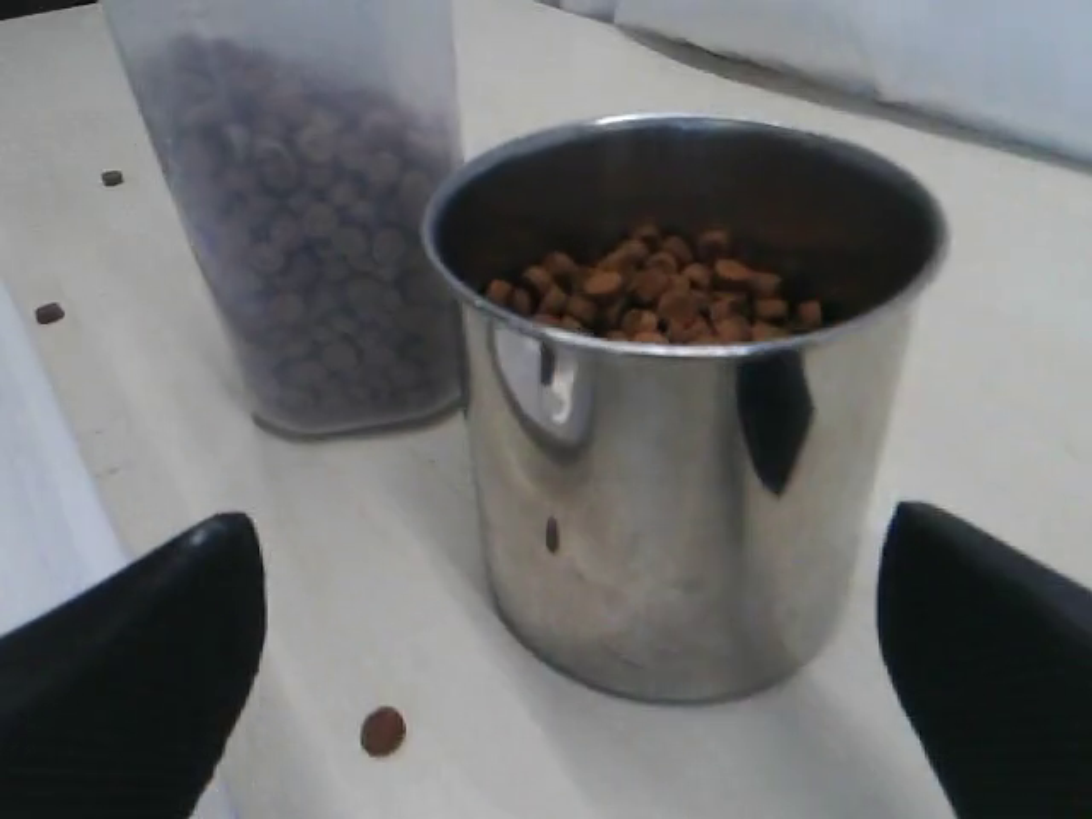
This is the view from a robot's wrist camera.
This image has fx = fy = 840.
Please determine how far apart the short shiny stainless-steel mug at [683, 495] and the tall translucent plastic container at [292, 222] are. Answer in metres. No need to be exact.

0.11 m.

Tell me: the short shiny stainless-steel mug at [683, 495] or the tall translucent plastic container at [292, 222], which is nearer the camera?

The short shiny stainless-steel mug.

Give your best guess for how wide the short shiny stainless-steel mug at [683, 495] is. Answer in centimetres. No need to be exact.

7 cm.

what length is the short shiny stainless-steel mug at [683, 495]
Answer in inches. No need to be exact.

4 in.

